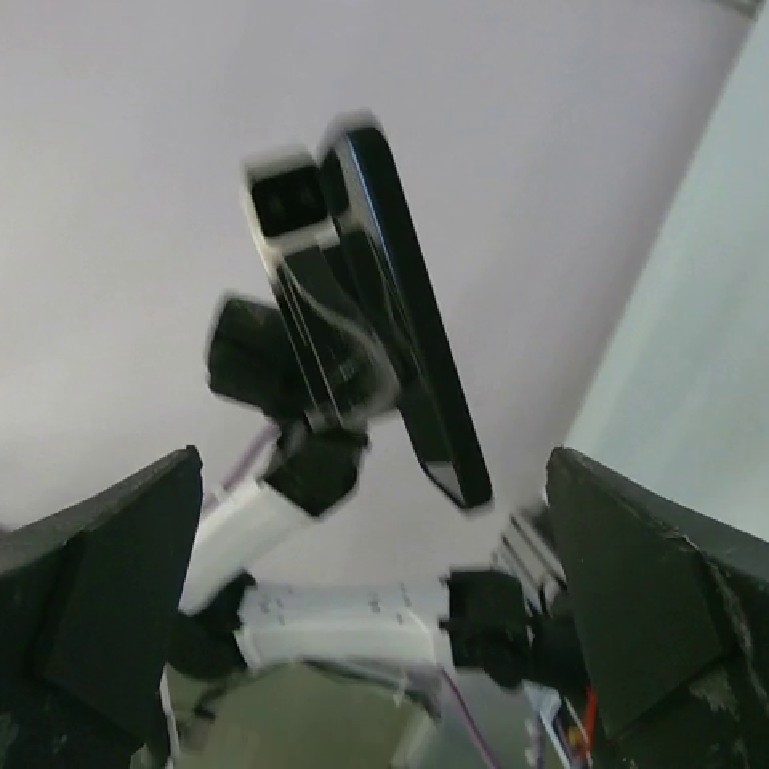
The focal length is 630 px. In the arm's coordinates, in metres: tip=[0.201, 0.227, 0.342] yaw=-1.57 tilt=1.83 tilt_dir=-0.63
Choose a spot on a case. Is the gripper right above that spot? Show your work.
Case: at (412, 321)
Spot straight below the gripper: right of the image
Error right in the image ≈ 0.028 m, ignoring height (the point only appears left of the landing spot because of the viewpoint)
Error up in the image ≈ 0.077 m
Image right, in the arm's axes = (cos(yaw), sin(yaw)) = (cos(-1.57), sin(-1.57)) = (0.001, -1.000)
Image up, in the arm's axes = (-sin(yaw), cos(yaw)) = (1.000, 0.001)
Move = error right × image right + error up × image up = 0.028 × (0.001, -1.000) + 0.077 × (1.000, 0.001) = (0.077, -0.028) m
Target = tip + move = (0.201, 0.227) + (0.077, -0.028) = (0.278, 0.199) m
Length of the move = √(0.077² + (-0.028)²) = 0.082 m
Lined up (within 0.02 m)? 0.082 ≥ 0.02, so no
